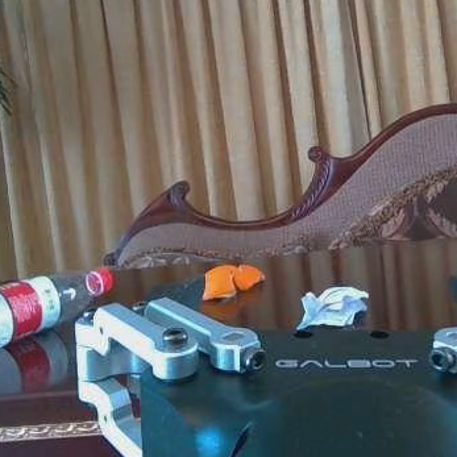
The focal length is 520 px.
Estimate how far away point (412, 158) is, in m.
1.95
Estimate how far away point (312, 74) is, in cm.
251.8
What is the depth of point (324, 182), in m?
2.04
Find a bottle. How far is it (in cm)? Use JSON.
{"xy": [9, 312], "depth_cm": 53.4}
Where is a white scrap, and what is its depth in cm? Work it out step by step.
Position in the image: (331, 307)
Opposite edges: (303, 309), (368, 305)
Size in the image = sqrt((368 - 303)^2 + (309 - 305)^2) = 65 px
Actual size ≈ 6.9 cm
Distance = focal length * actual size / size in the image = 520 * 6.9 / 65 = 55.2 cm
